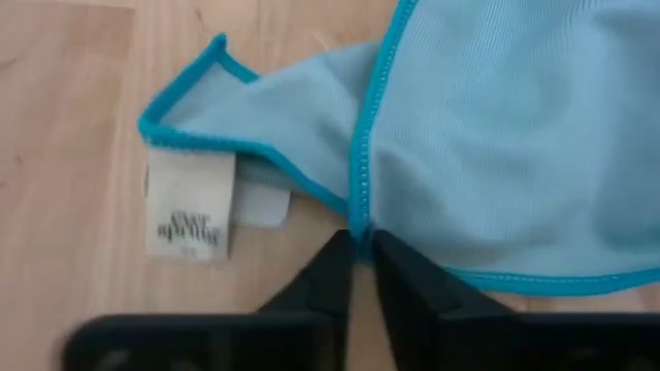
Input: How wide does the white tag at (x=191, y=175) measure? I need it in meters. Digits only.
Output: 0.026
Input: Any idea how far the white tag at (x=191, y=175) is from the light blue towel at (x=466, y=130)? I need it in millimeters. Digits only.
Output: 95
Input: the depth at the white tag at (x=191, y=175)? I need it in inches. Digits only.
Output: 4.1
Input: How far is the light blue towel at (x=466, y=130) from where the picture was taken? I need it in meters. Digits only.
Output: 0.120
